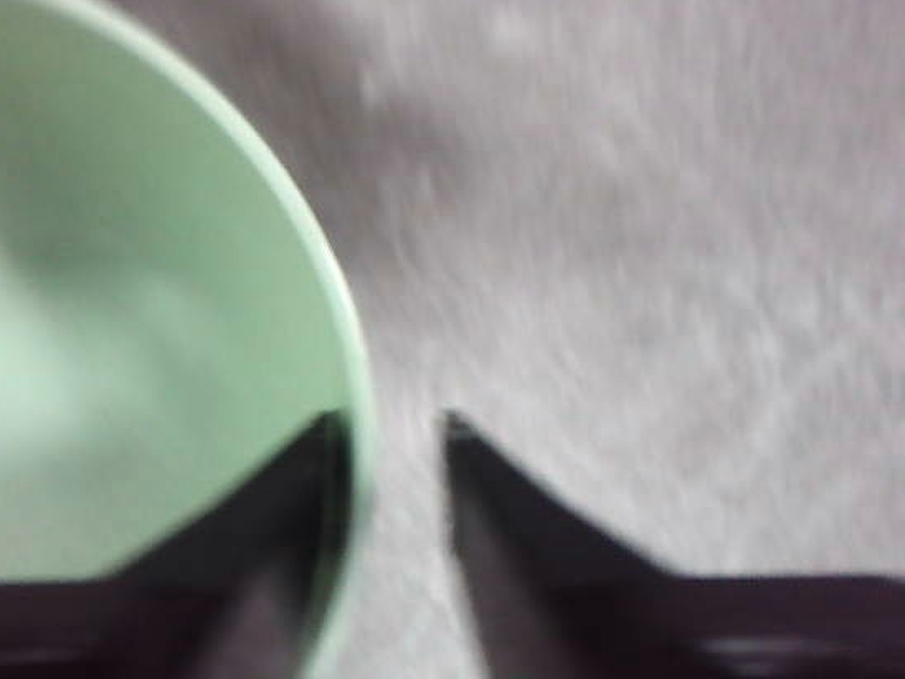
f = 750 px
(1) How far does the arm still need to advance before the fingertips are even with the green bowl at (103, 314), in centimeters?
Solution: 5.2 cm.
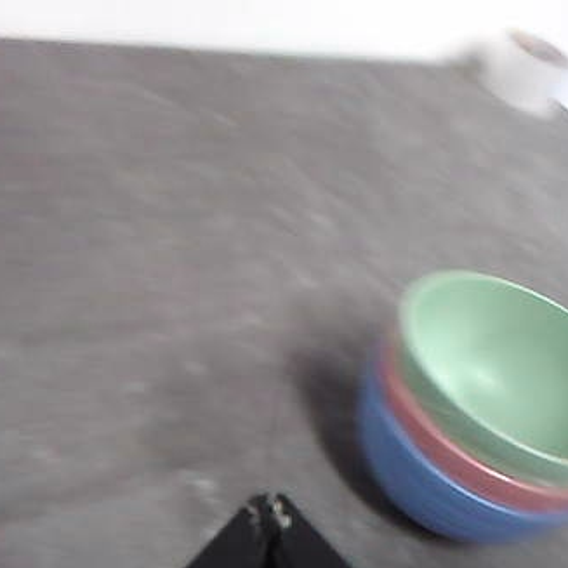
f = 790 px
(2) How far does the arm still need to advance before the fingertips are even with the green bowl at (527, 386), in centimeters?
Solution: 35.1 cm.
